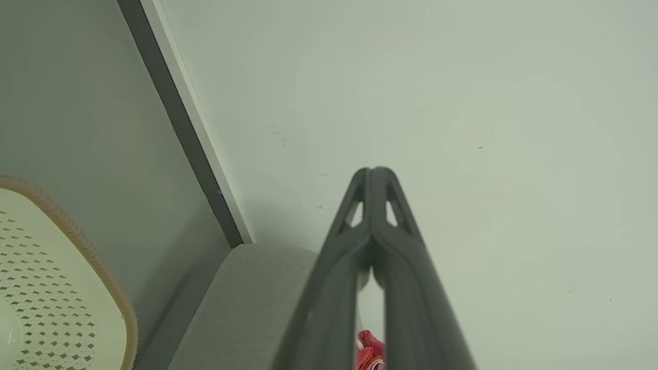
Depth of point (452, 14) from the viewer (cm)?
=> about 52.7 cm
Depth to point (20, 314), please. Measure in cm.
=> about 46.1 cm
how far point (20, 314) from point (3, 20)
Measure in cm.
=> about 35.4 cm
the depth at point (488, 137) (cm)?
=> about 63.8 cm
Please tell me whether point (3, 20) or point (216, 147) is farther from the camera.
=> point (216, 147)
For this image, determine the depth of point (531, 83). Measure in cm.
=> about 56.7 cm
What's the distance from my viewpoint to point (74, 192) (cm)?
=> about 56.3 cm
Could you tell me how far apart point (531, 83) and point (452, 14) really are (cm)?
=> about 17.9 cm
